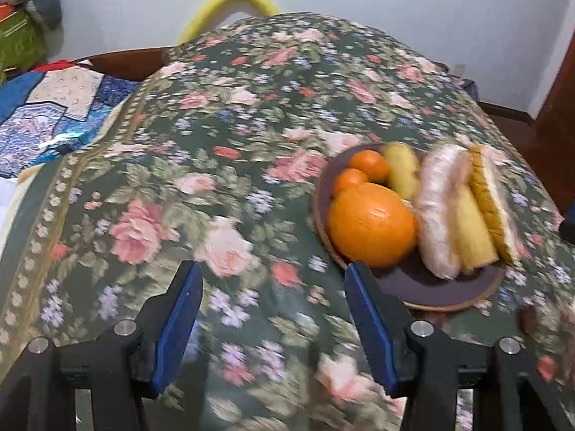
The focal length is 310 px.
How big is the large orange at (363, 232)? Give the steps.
Actual span ≈ 5.7 cm
Opposite edges: (341, 254), (400, 198)
Apparent span = √((400 - 341)² + (254 - 198)²) = 81 px
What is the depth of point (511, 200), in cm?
31.0
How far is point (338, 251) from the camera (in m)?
0.219
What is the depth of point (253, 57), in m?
0.516
